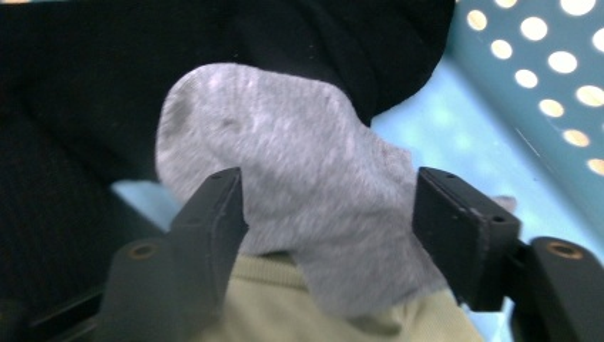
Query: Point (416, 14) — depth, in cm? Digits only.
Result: 12.6
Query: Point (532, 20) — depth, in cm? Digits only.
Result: 10.6
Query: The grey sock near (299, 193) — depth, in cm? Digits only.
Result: 11.1
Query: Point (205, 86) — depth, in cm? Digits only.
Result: 11.6
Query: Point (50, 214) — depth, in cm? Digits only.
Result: 11.7
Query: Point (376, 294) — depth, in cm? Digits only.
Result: 10.3
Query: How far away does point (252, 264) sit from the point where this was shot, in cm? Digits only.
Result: 12.3
